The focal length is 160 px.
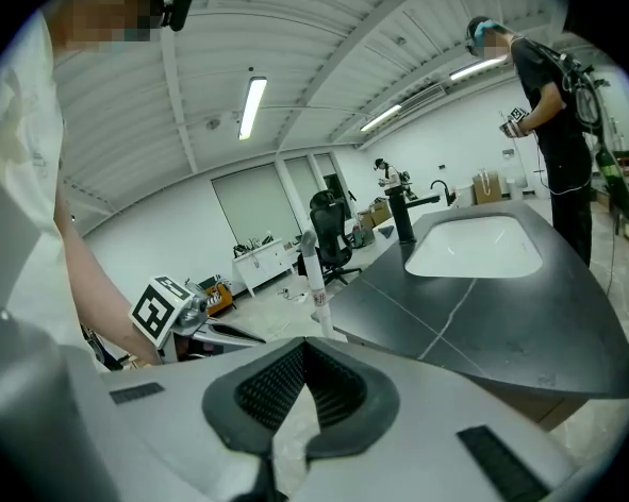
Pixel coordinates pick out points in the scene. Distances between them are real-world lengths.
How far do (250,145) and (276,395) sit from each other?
3913 millimetres

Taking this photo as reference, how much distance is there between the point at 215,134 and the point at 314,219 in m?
2.38

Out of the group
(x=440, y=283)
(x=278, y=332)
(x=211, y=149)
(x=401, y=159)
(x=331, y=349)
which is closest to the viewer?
(x=331, y=349)

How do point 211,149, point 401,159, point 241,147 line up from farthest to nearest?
1. point 401,159
2. point 241,147
3. point 211,149

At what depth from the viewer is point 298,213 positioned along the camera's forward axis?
12.537 ft

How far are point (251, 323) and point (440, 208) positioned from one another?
2.57 metres

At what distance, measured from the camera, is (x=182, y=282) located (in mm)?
2546

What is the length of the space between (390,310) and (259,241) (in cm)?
328.7

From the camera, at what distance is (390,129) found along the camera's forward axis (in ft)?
12.23

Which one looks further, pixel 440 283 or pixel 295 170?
pixel 295 170

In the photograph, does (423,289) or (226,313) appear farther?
(226,313)

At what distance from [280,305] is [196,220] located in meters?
2.40

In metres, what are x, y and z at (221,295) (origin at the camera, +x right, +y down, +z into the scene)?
(-1.526, 0.722, 2.367)

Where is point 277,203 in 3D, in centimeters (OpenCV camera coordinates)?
(-86.9, -111.7, 365.1)

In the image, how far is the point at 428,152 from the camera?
3.49m

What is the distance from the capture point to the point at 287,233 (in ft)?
12.39

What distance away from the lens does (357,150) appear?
486.6 cm

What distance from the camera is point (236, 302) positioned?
2.78 metres

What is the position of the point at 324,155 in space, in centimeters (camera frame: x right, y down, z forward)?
(29.3, -278.6, 434.4)

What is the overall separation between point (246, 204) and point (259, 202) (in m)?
0.29

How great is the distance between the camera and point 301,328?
4.875 ft

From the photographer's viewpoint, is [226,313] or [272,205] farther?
[272,205]

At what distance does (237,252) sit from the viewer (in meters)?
2.80
